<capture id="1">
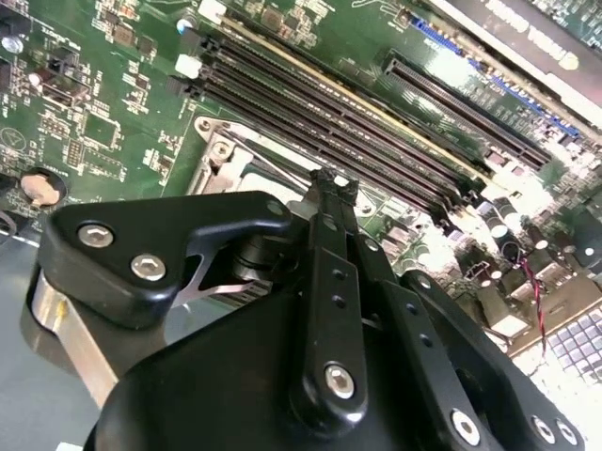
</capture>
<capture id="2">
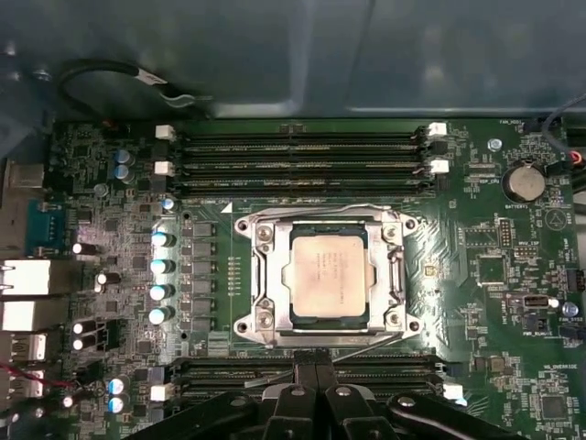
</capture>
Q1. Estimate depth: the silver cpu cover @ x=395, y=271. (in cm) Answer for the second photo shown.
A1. 20 centimeters

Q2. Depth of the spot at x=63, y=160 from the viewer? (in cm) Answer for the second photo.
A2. 21 centimeters

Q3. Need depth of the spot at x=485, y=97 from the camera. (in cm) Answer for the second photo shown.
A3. 19 centimeters

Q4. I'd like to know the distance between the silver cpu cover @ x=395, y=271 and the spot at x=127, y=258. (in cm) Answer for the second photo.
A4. 15 centimeters

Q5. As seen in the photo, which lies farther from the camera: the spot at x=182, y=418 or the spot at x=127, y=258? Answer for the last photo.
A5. the spot at x=127, y=258

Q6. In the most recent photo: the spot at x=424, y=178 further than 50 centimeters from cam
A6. nope

